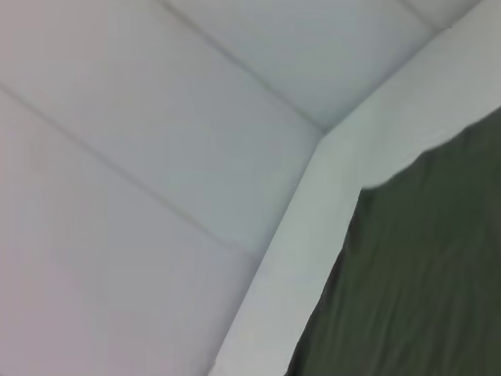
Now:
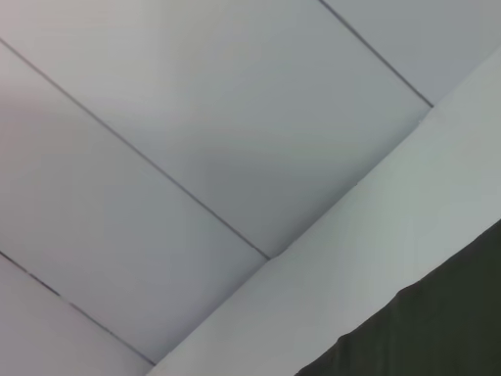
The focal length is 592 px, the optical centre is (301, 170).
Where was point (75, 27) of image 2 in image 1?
out of view
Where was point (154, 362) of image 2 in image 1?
[326, 130]
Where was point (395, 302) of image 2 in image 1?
out of view
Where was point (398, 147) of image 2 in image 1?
out of view
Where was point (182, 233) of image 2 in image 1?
[352, 10]
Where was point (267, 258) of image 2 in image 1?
[435, 32]
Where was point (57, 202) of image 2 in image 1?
out of view
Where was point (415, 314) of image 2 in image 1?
out of view
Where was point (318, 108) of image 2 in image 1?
out of view
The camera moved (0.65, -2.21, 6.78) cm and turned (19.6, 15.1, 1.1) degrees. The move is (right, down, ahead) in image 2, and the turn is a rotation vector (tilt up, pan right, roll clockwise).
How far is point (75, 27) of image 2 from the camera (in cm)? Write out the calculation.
Same point in image 1: out of view, so can't triangulate
Depth by eye: about 95.3 cm
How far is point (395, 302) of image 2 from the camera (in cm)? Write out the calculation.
Same point in image 1: out of view, so can't triangulate
Depth by eye: about 58.6 cm
